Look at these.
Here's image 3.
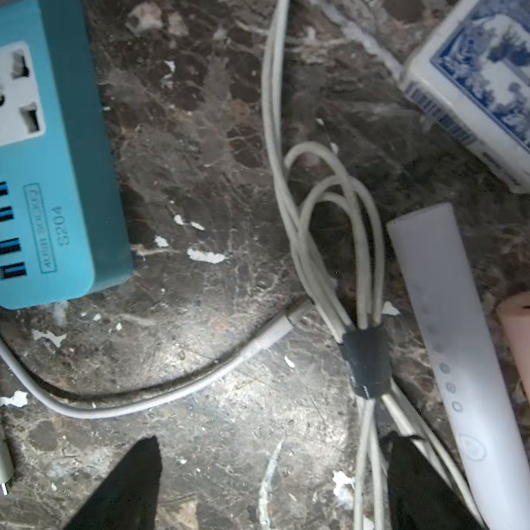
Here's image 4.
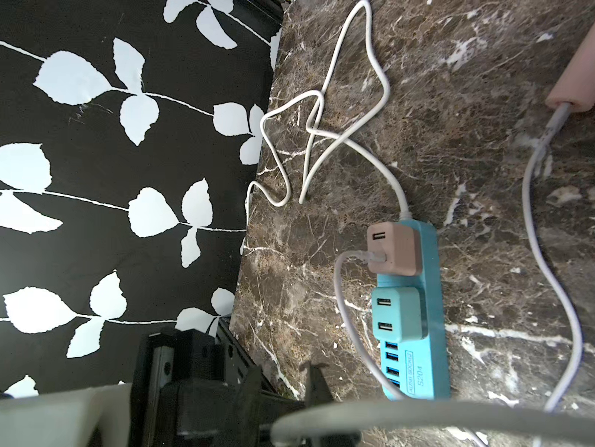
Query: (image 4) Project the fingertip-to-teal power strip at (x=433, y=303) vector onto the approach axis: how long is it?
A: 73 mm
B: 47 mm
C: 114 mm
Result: C
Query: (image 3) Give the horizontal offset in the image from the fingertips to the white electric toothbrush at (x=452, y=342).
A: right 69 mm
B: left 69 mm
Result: A
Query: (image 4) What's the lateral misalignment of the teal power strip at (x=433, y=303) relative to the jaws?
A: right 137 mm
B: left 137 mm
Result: A
